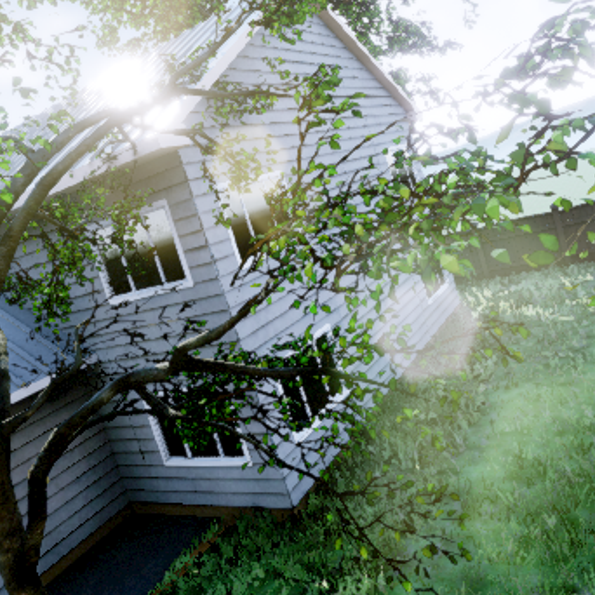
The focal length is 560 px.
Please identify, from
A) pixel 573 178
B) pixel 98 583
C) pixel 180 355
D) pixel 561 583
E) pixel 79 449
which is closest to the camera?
pixel 180 355

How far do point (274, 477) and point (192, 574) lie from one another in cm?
182

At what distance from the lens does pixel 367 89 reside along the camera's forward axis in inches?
551

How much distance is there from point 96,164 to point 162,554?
6.19 m

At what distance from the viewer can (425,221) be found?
1.84 m

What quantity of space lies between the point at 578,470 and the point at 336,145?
689cm

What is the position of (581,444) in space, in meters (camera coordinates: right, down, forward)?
(4.15, 2.09, 8.19)

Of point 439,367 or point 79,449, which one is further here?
point 439,367

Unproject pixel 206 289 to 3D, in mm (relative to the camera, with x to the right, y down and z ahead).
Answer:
(-1371, -172, 8566)

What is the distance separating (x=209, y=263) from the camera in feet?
27.5

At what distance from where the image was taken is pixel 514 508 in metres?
7.60

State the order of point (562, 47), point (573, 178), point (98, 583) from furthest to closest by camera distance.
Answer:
point (573, 178) > point (98, 583) > point (562, 47)

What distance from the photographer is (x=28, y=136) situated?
45.3ft

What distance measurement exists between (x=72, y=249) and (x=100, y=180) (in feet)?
8.17

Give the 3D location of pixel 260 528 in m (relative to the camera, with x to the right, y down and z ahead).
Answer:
(-0.55, 3.45, 9.03)

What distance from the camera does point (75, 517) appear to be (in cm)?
1026

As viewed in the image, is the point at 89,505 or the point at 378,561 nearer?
the point at 378,561

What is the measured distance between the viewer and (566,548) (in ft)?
20.9

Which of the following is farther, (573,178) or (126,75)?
(573,178)

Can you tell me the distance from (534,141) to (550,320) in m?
12.7

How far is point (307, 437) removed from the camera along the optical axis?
958 cm

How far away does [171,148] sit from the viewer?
7728mm

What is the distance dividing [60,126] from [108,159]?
555 centimetres
